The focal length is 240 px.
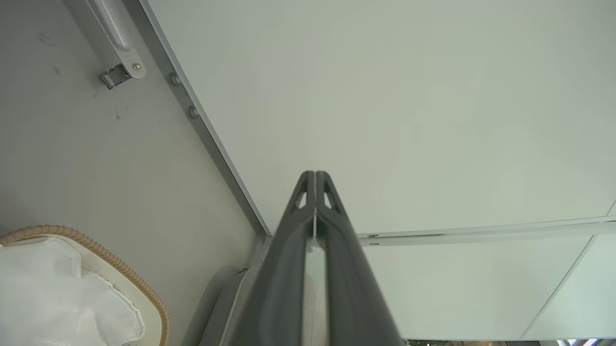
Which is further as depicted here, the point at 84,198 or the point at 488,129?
the point at 488,129

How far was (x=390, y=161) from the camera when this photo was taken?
65.4 centimetres

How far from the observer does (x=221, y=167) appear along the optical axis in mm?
821

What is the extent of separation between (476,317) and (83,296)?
4.977 ft

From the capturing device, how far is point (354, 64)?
1.693 feet

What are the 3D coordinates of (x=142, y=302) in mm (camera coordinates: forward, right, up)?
(365, -271, -226)

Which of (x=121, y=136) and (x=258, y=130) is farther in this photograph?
(x=258, y=130)

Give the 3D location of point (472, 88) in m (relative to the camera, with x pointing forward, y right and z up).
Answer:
(0.502, 0.355, 0.164)

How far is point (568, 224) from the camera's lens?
0.689 m

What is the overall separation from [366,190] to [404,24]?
451mm

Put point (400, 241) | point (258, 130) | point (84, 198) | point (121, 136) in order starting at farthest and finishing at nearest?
point (400, 241), point (258, 130), point (121, 136), point (84, 198)

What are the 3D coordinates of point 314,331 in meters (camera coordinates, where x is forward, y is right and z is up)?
(0.554, 0.013, -0.404)

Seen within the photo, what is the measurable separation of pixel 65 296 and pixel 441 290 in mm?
1223

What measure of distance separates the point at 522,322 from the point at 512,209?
0.888m

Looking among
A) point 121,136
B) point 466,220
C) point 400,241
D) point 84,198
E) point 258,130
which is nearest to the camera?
point 84,198

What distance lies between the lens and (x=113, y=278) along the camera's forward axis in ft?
1.097

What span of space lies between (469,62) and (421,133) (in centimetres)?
18.1

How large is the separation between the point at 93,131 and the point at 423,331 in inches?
66.52

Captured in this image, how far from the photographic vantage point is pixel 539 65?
45.0 cm

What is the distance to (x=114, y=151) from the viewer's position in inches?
18.72

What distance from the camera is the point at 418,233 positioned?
0.830 m

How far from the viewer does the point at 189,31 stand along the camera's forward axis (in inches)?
20.55

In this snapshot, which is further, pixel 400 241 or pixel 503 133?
pixel 400 241
